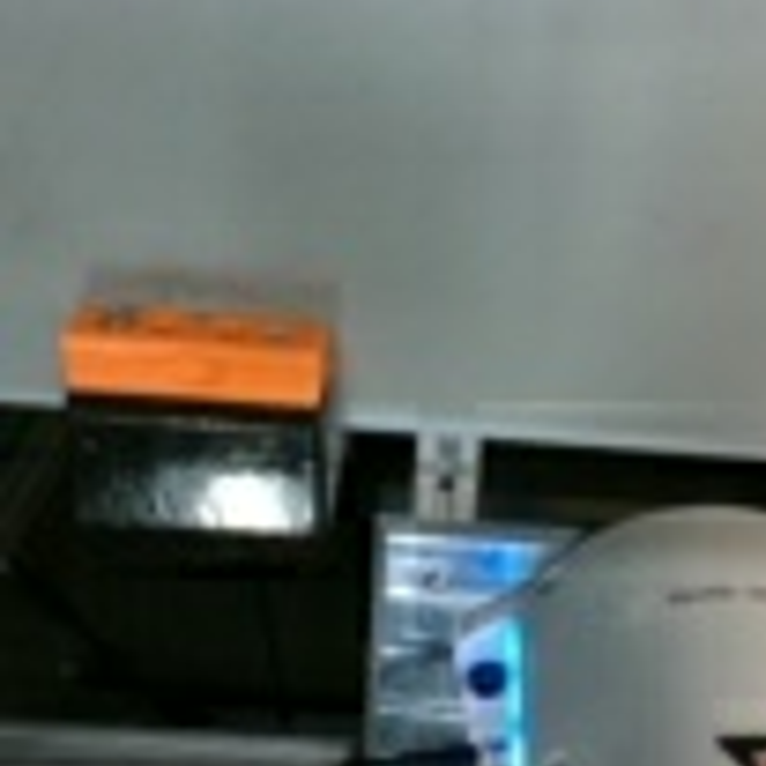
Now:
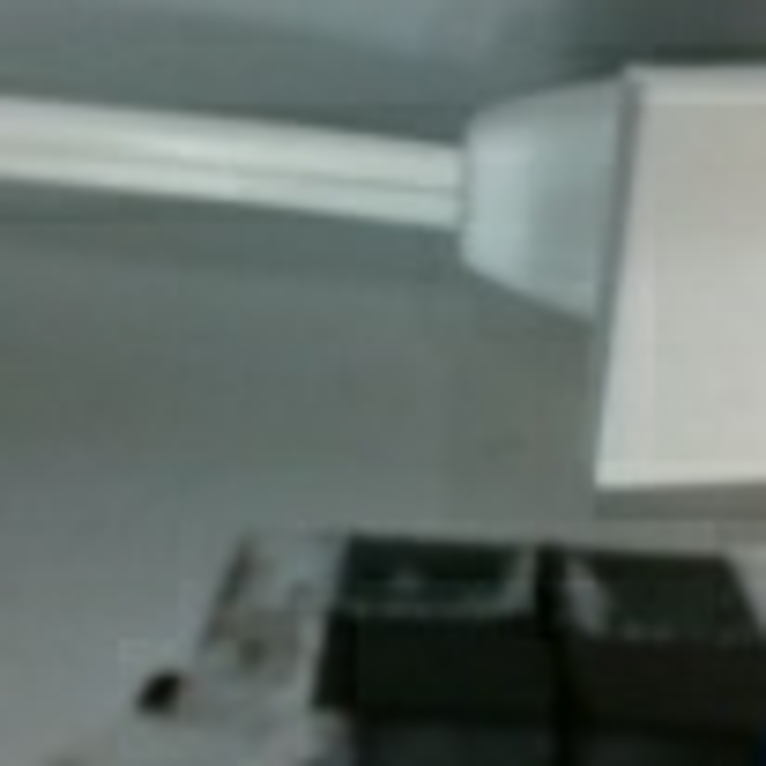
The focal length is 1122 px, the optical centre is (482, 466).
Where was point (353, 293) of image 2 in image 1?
out of view
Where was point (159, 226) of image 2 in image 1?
out of view
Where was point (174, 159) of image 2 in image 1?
out of view
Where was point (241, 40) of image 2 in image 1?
out of view
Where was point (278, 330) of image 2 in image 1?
out of view
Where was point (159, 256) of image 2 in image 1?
out of view
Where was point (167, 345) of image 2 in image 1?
out of view
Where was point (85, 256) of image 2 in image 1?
out of view
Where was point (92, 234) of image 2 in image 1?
out of view
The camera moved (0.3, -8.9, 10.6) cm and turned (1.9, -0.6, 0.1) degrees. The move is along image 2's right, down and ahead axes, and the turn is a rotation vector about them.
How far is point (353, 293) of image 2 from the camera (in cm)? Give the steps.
Match in image 1: out of view, so can't triangulate
Depth ~ 11.1 cm
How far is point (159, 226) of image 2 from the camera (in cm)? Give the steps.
Match in image 1: out of view, so can't triangulate
Depth ~ 10.8 cm
